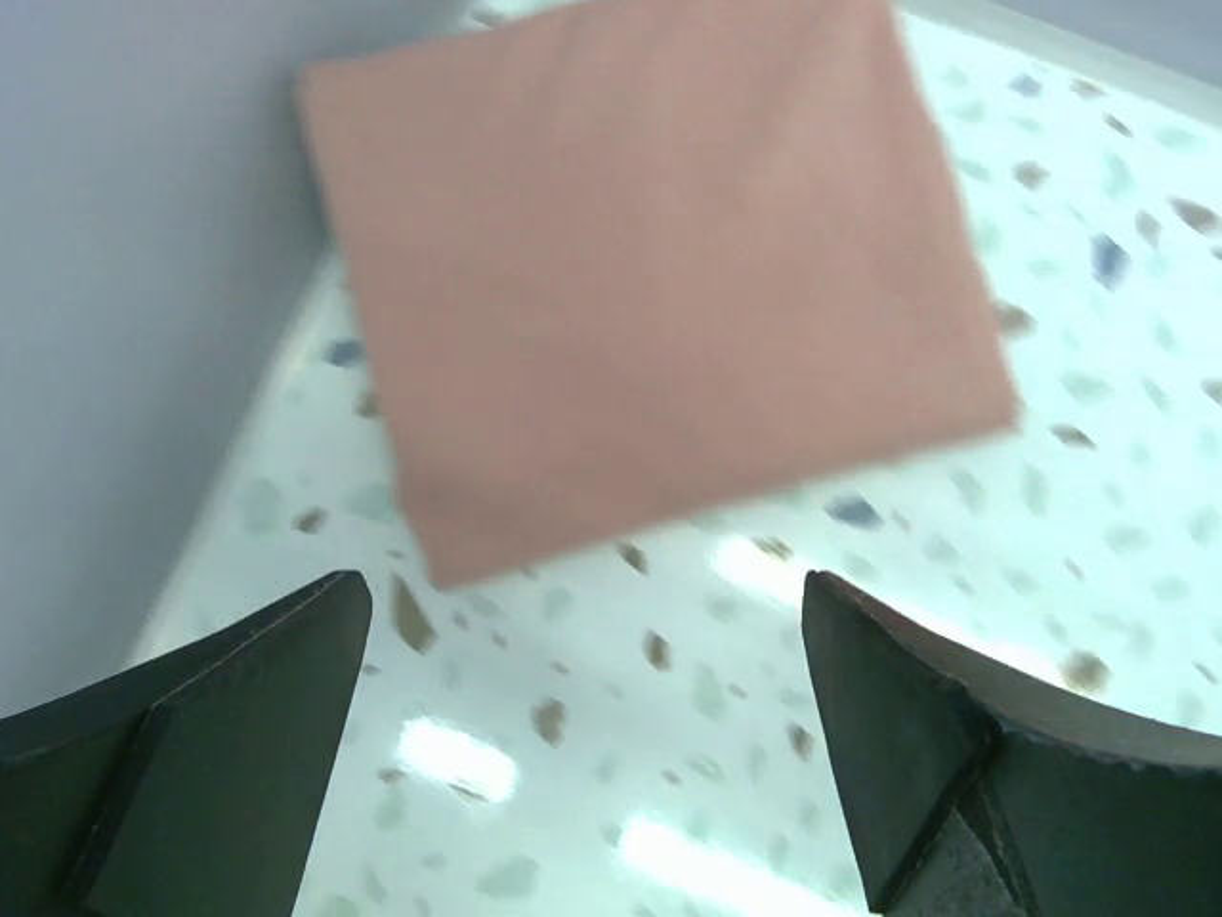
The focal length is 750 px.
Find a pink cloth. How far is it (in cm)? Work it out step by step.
Position in the image: (663, 272)
Edge pixels: (366, 330), (952, 180)
Size in the image = sqrt((952 - 366)^2 + (330 - 180)^2) = 605 px
True size: about 23.5 cm
Depth = focal length * true size / size in the image = 750 * 23.5 / 605 = 29.1 cm
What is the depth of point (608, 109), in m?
0.290
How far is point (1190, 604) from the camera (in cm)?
29.6
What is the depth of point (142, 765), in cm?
7.7
